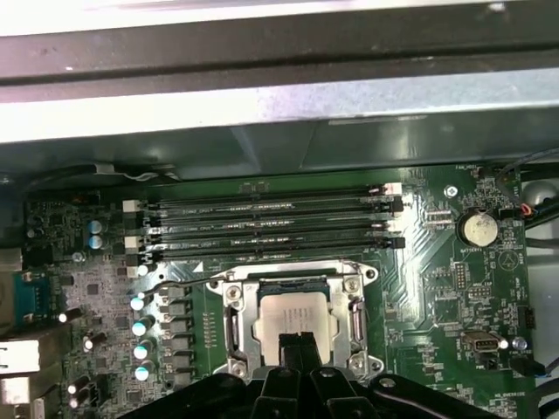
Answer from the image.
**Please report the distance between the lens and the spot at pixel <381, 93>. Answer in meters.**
~0.061m.

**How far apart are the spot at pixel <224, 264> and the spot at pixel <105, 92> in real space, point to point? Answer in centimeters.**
~15.7cm.

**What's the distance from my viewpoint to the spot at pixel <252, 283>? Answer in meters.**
~0.202m.

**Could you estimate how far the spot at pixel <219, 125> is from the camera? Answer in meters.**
~0.061m.

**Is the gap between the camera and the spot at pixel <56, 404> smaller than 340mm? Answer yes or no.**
Yes.

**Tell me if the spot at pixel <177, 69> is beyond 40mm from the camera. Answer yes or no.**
Yes.

